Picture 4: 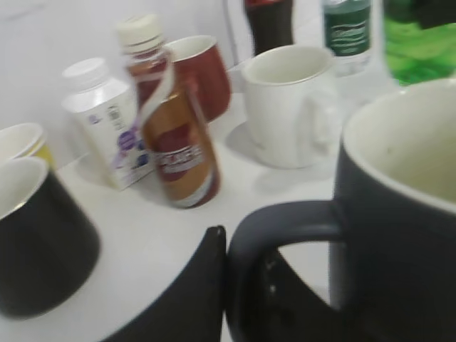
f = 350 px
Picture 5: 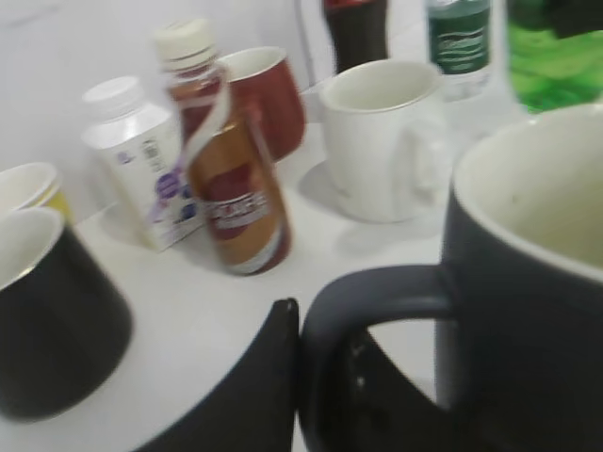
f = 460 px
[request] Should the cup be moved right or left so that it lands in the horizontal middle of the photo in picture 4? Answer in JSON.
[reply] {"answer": "right"}
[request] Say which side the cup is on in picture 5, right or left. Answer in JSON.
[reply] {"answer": "left"}
